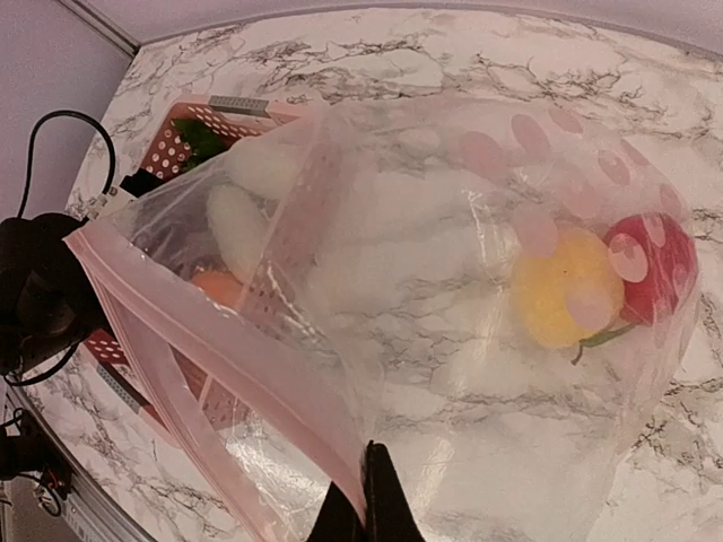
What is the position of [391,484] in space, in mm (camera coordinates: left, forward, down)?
(-8, 75, 47)

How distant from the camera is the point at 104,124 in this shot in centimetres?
57.8

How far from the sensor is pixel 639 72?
275 mm

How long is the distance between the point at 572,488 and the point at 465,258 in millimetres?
207

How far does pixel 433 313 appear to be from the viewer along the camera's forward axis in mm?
306

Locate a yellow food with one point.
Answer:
(565, 288)

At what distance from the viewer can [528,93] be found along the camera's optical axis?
12.38 inches

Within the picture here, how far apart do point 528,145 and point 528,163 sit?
0.058 feet

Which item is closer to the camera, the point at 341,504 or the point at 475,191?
the point at 341,504

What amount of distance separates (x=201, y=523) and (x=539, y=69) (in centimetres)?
58.0

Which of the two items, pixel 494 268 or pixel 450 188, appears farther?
pixel 450 188

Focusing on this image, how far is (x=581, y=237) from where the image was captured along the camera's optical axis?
269 millimetres

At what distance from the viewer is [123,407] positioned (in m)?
0.408

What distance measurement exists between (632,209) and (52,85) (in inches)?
35.04

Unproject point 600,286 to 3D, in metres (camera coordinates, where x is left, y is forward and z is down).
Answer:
(-0.186, 0.251, 0.014)

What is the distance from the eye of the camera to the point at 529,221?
29.6 centimetres

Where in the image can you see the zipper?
[202, 351]

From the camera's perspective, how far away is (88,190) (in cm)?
54.5

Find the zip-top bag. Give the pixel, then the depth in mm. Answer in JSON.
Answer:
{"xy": [452, 373], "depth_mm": 289}

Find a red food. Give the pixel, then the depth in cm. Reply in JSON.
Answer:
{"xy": [650, 255], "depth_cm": 23.9}

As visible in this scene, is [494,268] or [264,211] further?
[264,211]
